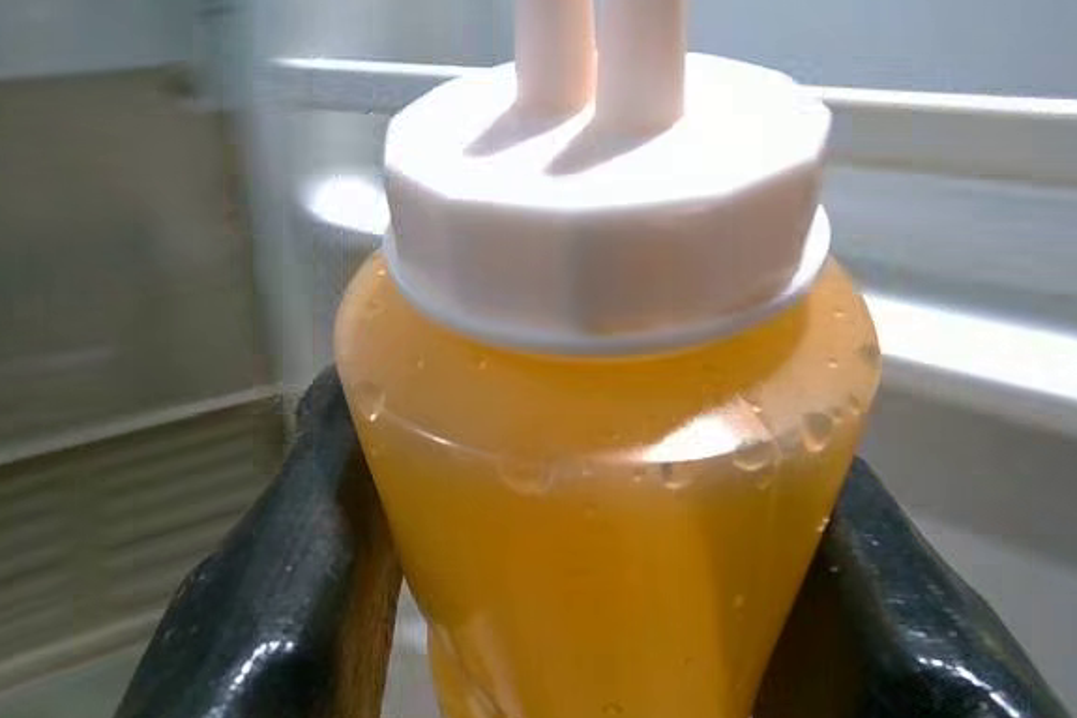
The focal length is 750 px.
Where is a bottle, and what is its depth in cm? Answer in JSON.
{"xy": [607, 351], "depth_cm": 5.7}
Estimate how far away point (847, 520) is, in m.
0.064
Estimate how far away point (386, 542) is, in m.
0.071
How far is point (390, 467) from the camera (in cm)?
6.3
